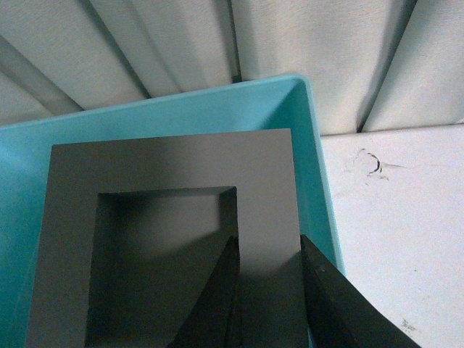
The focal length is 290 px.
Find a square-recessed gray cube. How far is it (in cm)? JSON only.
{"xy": [142, 213], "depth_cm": 10.9}
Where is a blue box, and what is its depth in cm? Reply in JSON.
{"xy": [278, 101], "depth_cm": 24.0}
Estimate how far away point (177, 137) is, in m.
0.10
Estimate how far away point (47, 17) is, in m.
0.18
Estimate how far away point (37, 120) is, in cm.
27.1
